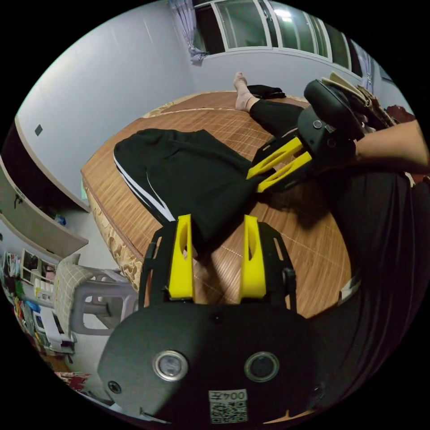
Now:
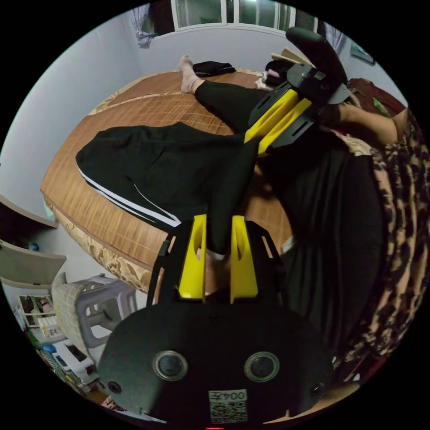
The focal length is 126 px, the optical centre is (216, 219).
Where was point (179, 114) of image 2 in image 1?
[235, 128]
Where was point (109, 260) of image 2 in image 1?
[125, 260]
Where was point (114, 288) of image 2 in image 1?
[125, 289]
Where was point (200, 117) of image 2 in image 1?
[256, 133]
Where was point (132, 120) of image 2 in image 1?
[184, 127]
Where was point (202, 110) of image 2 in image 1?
[257, 127]
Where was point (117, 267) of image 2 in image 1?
[131, 271]
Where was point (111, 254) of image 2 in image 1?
[130, 254]
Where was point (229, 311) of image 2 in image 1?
on the gripper
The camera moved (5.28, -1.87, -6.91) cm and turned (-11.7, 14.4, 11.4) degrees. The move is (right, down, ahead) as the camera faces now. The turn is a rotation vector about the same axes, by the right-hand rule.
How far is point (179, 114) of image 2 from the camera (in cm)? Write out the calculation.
Match in image 1: (235, 128)
Lens distortion: too large to triangulate
Depth by eye ≈ 47.6 cm
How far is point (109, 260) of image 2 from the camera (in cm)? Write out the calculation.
Match in image 1: (125, 260)
Lens distortion: too large to triangulate
Depth by eye ≈ 30.7 cm
